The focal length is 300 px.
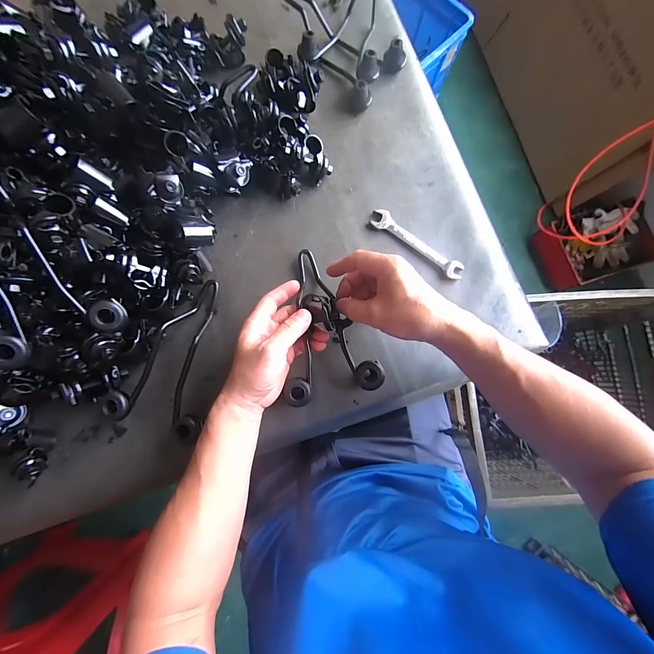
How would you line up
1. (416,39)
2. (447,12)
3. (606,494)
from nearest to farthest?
(606,494), (447,12), (416,39)

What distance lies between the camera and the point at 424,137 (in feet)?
1.46

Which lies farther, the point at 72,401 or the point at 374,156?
the point at 374,156

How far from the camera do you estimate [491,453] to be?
38.71 inches

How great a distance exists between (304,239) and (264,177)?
0.10 m

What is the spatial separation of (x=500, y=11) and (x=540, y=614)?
200.4 cm

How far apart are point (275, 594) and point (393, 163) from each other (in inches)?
22.58

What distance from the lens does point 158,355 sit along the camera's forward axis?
369 millimetres

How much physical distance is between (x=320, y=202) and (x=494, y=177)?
1239 mm

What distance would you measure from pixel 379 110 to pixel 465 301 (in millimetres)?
312

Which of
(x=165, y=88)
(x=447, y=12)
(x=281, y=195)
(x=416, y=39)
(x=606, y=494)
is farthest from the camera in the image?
(x=416, y=39)

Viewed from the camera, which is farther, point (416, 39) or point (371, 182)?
point (416, 39)

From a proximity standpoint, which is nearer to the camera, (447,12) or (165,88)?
(165,88)

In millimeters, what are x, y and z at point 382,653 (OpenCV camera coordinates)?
(41, 237, 214)

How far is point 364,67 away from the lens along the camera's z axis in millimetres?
424

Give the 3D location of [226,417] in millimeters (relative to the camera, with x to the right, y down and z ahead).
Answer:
(-100, 90, 295)

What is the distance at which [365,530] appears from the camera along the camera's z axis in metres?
0.34

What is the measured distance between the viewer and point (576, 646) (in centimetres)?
18.8

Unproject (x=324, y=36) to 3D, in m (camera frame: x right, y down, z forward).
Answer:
(-0.004, -0.442, 0.450)

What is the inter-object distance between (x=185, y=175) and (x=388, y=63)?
1.153 ft

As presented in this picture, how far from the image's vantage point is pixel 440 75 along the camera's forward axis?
3.815ft

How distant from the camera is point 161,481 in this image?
1.228 feet

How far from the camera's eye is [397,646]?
21.8cm
